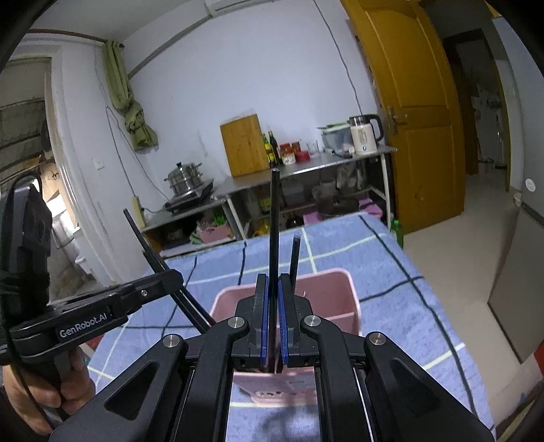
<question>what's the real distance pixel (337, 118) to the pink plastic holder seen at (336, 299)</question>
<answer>The distance of pixel (337, 118) from the pink plastic holder seen at (336, 299) is about 61.5 inches.</answer>
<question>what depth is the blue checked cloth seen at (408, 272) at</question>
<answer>The blue checked cloth seen at (408, 272) has a depth from the camera of 12.2 inches.</answer>
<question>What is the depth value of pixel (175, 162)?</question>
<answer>The z-distance from the camera to pixel (175, 162) is 62.6 inches.</answer>
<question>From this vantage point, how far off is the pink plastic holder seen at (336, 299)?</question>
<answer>The picture puts the pink plastic holder seen at (336, 299) at a depth of 8.5 inches.</answer>
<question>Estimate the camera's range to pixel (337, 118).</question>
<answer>Seen from the camera, pixel (337, 118) lies at a depth of 54.9 inches.</answer>
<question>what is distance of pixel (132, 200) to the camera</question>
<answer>From where the picture was taken, pixel (132, 200) is about 50.1 inches away.</answer>
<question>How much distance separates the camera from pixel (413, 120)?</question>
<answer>In this image, the depth of pixel (413, 120) is roughly 40.4 inches.</answer>
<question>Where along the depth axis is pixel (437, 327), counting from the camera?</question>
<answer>The z-distance from the camera to pixel (437, 327) is 7.8 inches.</answer>
